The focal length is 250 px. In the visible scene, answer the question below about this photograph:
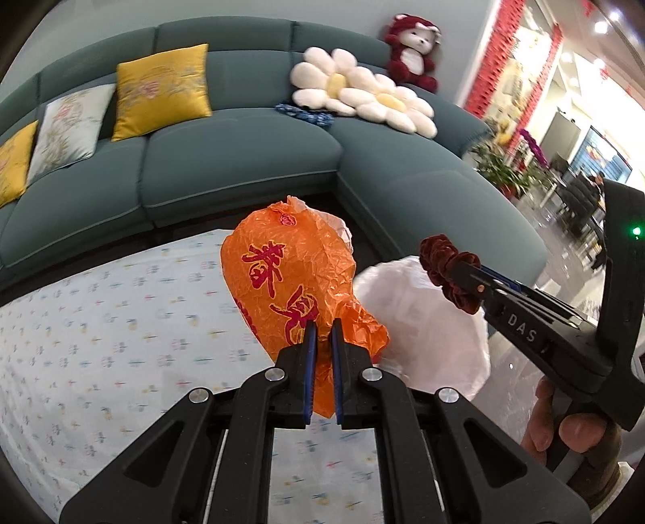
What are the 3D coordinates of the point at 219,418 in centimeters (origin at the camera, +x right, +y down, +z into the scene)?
(-3.1, 4.7, 5.9)

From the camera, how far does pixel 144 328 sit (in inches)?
10.40

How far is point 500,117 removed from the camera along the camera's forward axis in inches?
58.68

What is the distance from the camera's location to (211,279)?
338 millimetres

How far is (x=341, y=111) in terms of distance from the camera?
1022 mm

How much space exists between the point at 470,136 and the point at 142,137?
1596 mm

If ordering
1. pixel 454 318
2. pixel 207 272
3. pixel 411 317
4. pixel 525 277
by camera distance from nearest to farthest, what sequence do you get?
pixel 207 272
pixel 454 318
pixel 411 317
pixel 525 277

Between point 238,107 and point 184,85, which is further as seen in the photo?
point 238,107

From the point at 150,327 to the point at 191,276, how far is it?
3.96 inches

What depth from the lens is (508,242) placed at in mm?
641

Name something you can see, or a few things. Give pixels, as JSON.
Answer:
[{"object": "pale flower-print cloth", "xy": [100, 315]}]

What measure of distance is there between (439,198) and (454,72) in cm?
128.9

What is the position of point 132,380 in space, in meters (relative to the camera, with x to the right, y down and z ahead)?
(-0.238, 0.148, 0.216)

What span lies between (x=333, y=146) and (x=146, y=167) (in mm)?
649

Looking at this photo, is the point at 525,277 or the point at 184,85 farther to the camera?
the point at 184,85

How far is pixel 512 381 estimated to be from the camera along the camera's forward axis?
2.502 feet

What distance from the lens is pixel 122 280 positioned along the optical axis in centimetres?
29.6

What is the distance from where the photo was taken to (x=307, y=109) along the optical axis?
1026mm
